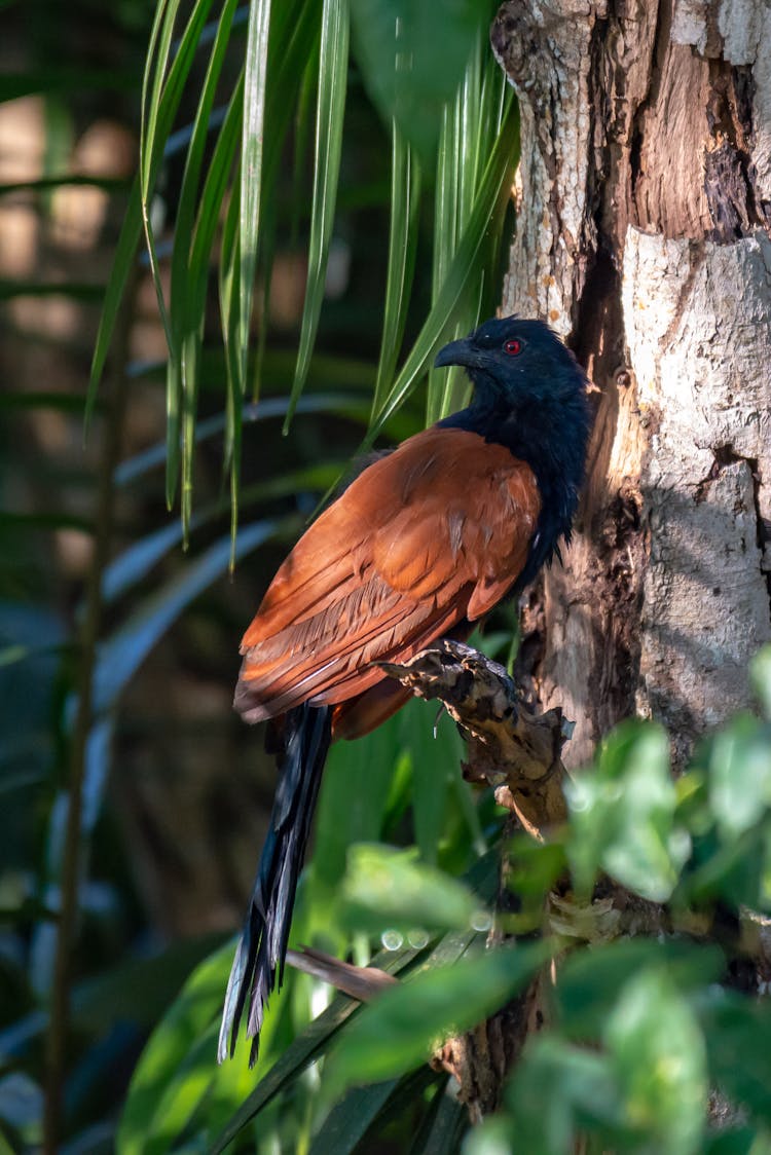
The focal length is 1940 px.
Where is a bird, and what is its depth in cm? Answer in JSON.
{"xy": [402, 594], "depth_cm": 107.5}
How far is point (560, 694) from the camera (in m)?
1.08
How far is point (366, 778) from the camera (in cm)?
123.5
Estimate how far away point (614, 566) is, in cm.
105.6
